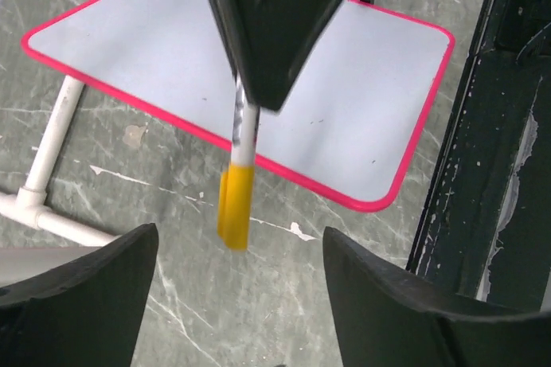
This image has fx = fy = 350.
1. my fingertips and the yellow cap at x=239, y=175, less than 1.2 cm apart?
(1) No (2) Yes
(1) No
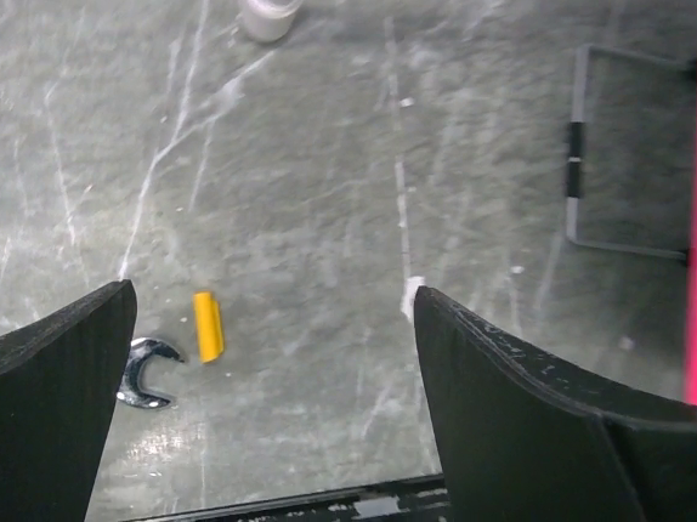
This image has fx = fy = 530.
2. my fingertips and the yellow marker cap at x=205, y=306, less than 7.4 cm apart?
(1) Yes (2) No
(2) No
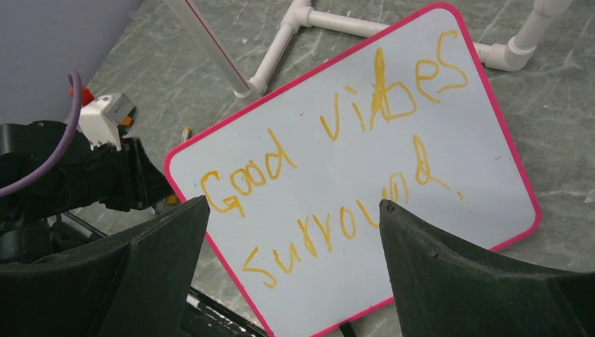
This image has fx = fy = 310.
3. my fingertips and the board at x=381, y=129, less than 10 cm apart?
(1) Yes (2) No
(2) No
